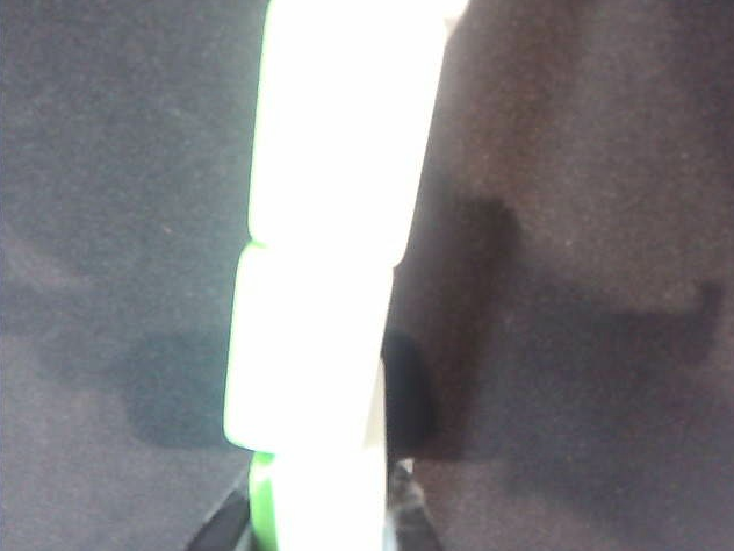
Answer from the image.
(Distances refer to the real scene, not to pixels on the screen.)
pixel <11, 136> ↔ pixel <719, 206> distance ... 15.0 cm
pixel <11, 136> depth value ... 11.5 cm
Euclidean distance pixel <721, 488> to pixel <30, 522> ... 18.2 cm
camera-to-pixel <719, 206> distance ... 10.8 cm
